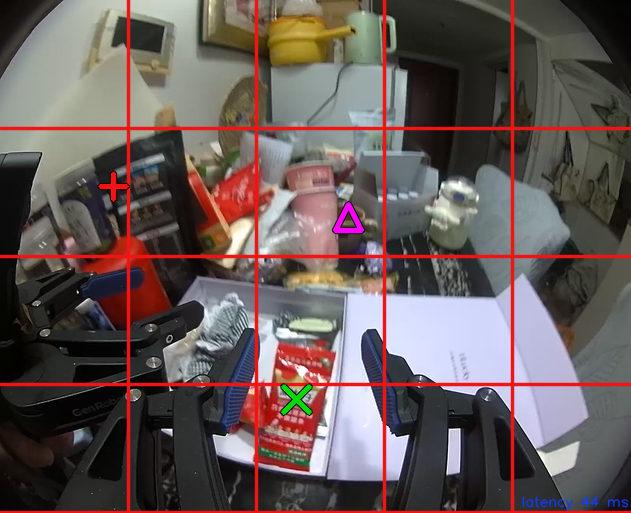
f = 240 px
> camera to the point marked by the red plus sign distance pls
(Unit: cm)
24.2 cm
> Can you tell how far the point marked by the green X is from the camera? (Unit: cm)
20.9 cm
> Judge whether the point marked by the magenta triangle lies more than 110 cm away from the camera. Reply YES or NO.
NO
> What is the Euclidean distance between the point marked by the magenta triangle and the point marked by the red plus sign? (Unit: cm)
43.0 cm
